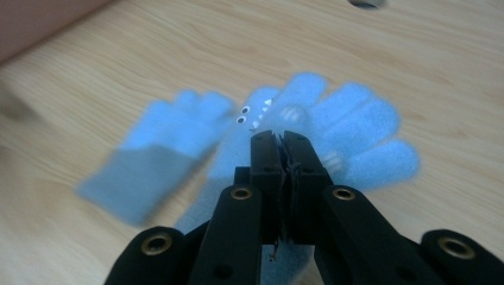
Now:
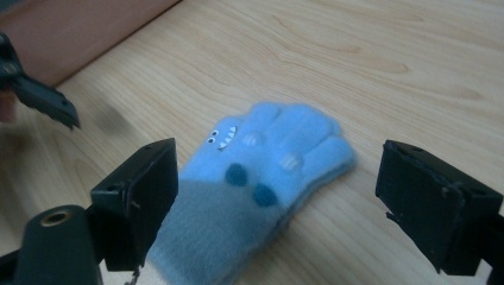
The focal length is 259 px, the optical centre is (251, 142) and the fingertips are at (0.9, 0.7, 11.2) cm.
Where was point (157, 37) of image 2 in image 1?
[83, 39]
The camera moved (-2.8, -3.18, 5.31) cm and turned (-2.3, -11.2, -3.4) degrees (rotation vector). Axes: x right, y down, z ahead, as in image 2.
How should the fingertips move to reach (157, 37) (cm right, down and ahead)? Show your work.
Match in image 1: (83, 39)
Lens distortion: small
Without the rotation = (83, 39) rotated by (2.3, 11.2, 3.4) degrees = (151, 30)
Disparity in y = 30 - 37 = -7 px, too small to triangulate
Depth ≈ 27.8 cm
Right of the camera = (x - centre x) · depth / focal length = (157 - 251) · 27.8 / 259 = -10.1 cm
Down from the camera = (y - centre y) · depth / focal length = (37 - 142) · 27.8 / 259 = -11.3 cm
From the fingertips = (right, down, depth) - fingertips = (-10.1, -11.3, 27.8) - (0.9, 0.7, 11.2) = (-11.0, -12.0, 16.6) cm
Between the fingers? no
